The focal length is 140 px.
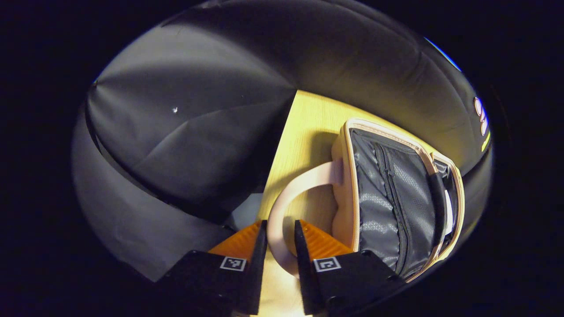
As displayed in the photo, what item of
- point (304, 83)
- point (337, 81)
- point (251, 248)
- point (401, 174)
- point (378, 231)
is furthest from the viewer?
point (304, 83)

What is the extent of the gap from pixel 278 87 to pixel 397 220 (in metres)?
0.362

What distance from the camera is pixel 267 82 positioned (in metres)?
0.258

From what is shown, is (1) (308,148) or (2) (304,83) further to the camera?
(2) (304,83)

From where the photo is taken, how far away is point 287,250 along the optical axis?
0.112 m

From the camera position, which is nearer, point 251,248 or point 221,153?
point 251,248

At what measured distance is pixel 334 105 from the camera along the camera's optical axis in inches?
11.79

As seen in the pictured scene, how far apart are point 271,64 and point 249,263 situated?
1.094ft

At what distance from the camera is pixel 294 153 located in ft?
0.734

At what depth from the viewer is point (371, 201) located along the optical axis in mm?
152

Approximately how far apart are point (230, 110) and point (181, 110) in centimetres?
11.5

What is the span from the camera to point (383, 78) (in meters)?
0.179

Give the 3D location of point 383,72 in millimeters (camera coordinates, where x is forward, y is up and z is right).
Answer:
(165, 193, 189)

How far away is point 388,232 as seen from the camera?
12.4cm

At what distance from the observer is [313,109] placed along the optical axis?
28.2 centimetres

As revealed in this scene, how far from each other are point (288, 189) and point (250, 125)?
24.7cm

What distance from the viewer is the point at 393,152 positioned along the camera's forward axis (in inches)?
8.02

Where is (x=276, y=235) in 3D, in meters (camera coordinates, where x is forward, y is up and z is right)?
(0.120, -0.080, -0.008)

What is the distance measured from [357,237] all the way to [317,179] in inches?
3.43

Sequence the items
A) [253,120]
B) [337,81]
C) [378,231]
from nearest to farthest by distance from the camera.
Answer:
[378,231] → [337,81] → [253,120]

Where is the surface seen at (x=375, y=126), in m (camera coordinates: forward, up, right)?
(0.196, 0.068, 0.152)

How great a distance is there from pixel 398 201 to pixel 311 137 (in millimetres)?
193

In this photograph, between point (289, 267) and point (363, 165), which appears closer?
point (289, 267)
